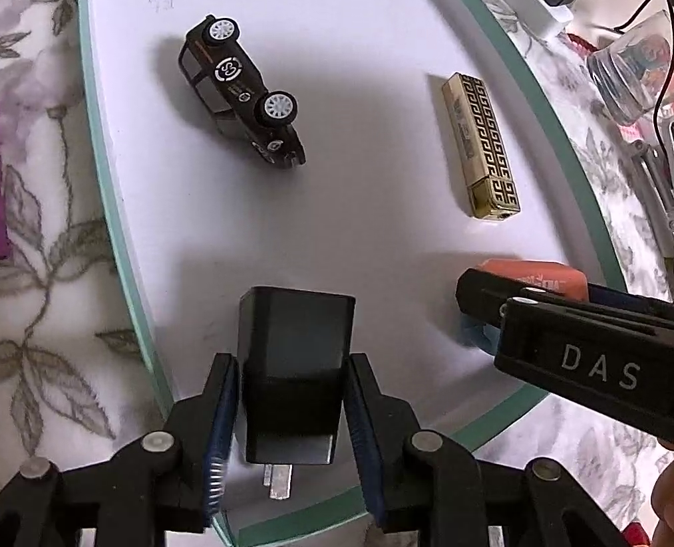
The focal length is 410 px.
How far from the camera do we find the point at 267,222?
0.521 ft

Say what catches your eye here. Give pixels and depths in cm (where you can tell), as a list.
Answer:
- grey floral white cloth [35,310]: 12.2 cm
- teal-rimmed white cardboard tray [102,123]
- black toy car [241,94]: 13.5 cm

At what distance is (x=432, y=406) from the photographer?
0.17m

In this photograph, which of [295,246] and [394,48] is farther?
[394,48]

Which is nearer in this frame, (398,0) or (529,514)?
(529,514)

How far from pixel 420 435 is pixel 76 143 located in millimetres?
165

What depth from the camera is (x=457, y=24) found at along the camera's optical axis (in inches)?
9.17

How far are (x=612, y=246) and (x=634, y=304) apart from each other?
5.3 centimetres

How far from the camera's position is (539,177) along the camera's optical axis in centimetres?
22.4

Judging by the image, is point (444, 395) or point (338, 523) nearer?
point (338, 523)

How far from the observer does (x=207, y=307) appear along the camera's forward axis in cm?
14.4

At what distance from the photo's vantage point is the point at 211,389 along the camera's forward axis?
9.7 cm

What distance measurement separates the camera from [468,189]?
197mm

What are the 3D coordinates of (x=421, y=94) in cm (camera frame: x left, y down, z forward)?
(-4.8, -9.6, 20.4)

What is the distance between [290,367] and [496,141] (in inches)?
6.21

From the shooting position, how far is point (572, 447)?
0.634 ft

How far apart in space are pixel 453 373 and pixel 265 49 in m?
0.18

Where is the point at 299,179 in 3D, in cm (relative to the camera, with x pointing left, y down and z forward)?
(1.5, -3.9, 16.7)
